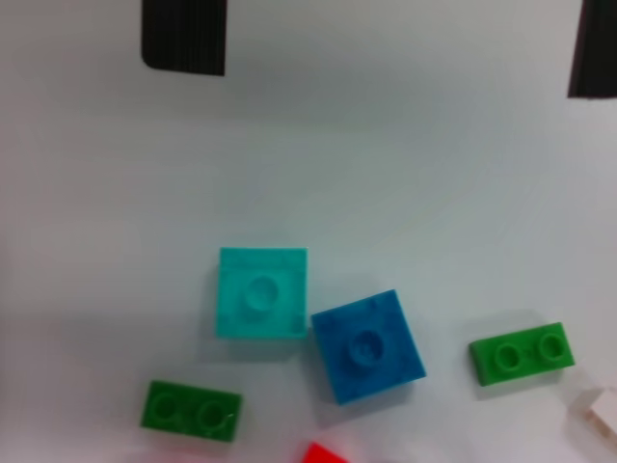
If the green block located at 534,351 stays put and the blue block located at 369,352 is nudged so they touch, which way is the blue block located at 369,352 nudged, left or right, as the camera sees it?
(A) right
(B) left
A
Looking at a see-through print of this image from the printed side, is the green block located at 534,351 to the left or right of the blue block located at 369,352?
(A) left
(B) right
B
